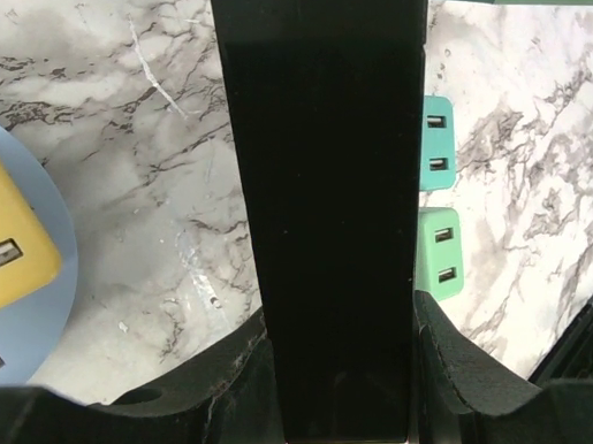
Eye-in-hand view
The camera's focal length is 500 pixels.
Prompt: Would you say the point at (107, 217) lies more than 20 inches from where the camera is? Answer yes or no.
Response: No.

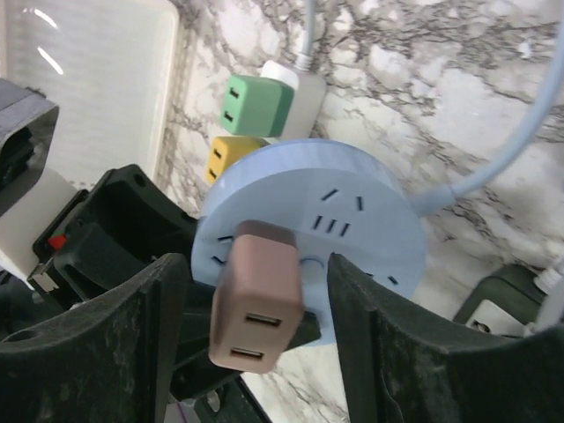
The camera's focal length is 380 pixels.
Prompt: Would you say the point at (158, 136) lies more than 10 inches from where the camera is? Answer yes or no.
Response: Yes.

